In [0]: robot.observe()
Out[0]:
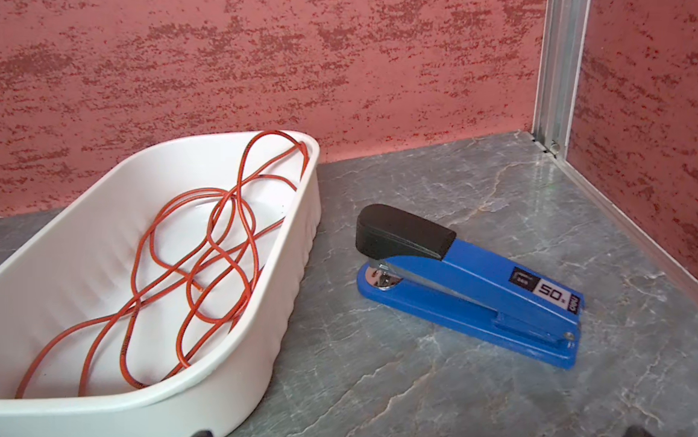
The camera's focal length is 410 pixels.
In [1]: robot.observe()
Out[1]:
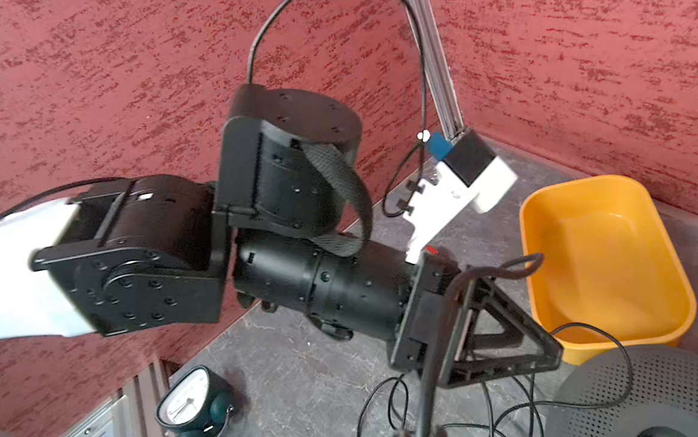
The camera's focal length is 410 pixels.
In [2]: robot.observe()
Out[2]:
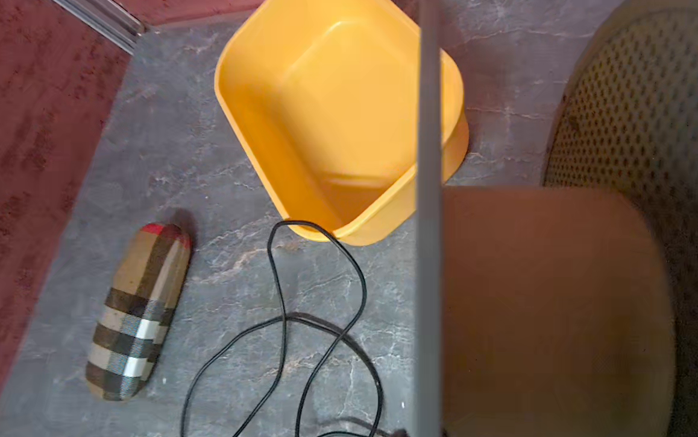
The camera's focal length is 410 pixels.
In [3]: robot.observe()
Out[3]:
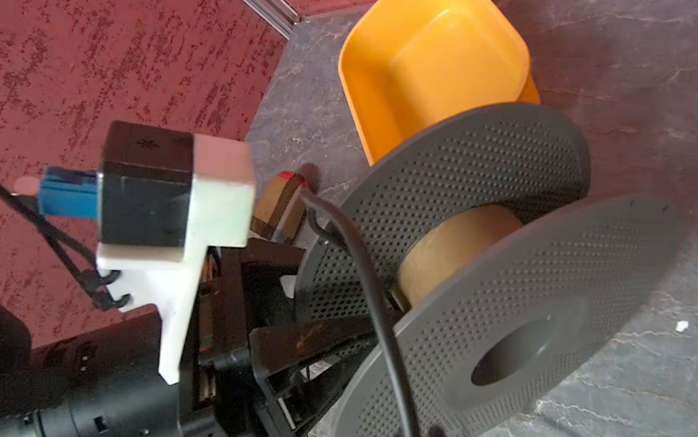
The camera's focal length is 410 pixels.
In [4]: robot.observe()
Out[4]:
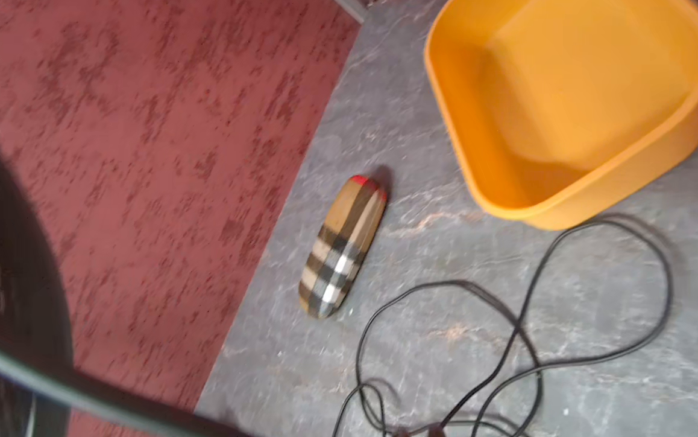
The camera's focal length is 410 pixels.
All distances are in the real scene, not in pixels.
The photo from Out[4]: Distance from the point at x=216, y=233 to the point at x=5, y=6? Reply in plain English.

That's roughly 34.0 centimeters.

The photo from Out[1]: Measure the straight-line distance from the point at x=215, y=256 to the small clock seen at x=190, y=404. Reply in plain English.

Looks like 45.8 centimeters.

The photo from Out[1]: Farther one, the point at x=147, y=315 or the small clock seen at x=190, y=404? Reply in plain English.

The small clock seen at x=190, y=404, it's more distant.

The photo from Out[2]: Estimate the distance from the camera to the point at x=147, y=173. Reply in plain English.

I'd say 53.3 centimeters.

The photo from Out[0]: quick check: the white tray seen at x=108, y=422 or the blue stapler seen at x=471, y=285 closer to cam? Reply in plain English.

The white tray is closest.

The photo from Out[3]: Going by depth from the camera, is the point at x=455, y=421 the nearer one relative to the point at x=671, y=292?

yes

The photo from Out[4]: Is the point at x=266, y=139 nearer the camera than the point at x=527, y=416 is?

no

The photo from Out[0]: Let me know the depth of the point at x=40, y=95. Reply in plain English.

Somewhere near 43.4 centimeters.

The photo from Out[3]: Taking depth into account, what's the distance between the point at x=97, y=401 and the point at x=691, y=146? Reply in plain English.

Close to 37.3 centimeters.

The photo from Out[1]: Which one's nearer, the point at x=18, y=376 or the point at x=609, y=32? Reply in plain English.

Going with the point at x=609, y=32.

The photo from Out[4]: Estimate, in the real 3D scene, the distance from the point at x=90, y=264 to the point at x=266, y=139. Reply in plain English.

roughly 29.1 centimeters

